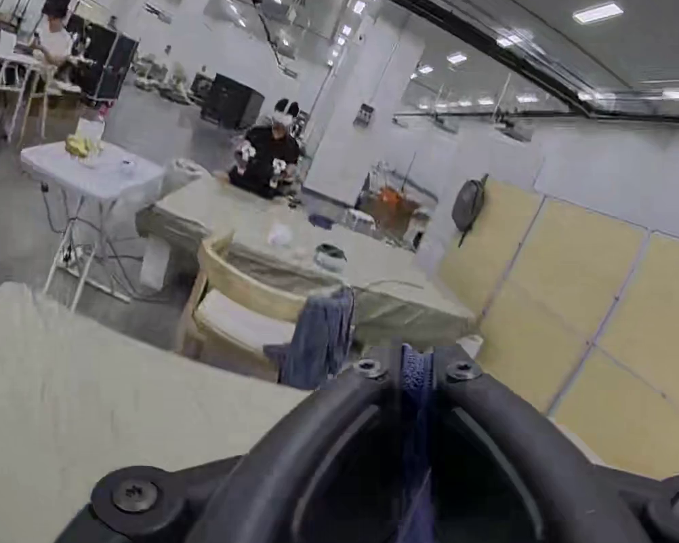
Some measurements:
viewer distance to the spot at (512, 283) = 2489 mm
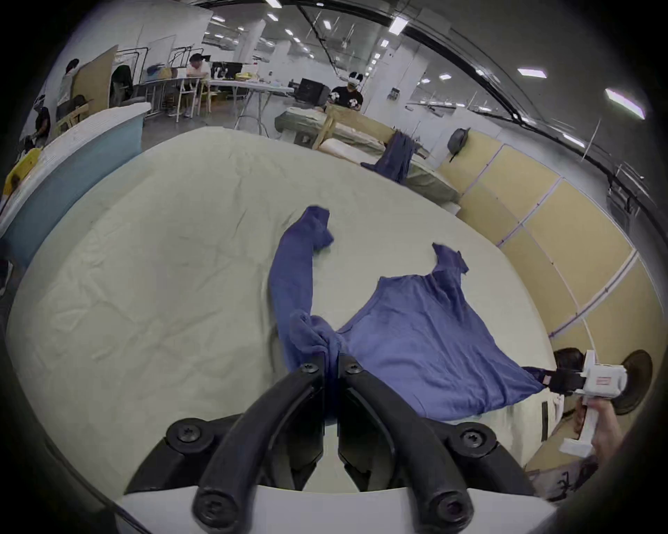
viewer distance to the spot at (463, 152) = 2215 mm
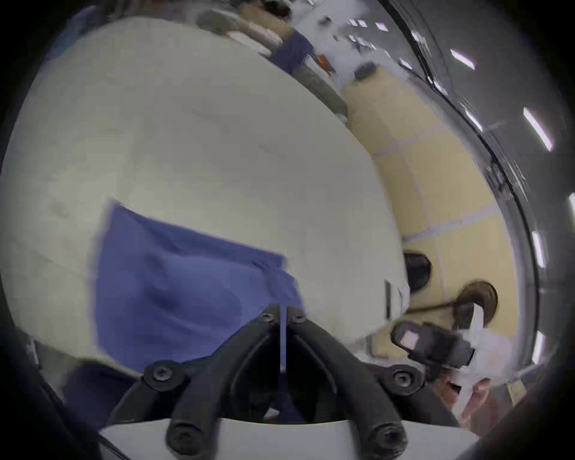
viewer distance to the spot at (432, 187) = 1126 mm
